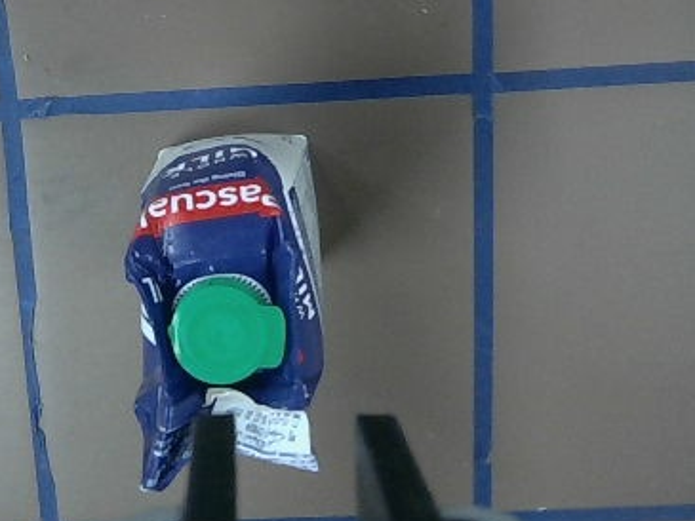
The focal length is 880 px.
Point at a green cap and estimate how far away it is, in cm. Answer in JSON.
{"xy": [229, 333], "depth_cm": 26.5}
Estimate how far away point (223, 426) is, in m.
0.154
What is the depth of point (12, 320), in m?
0.471
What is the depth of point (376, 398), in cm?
47.0
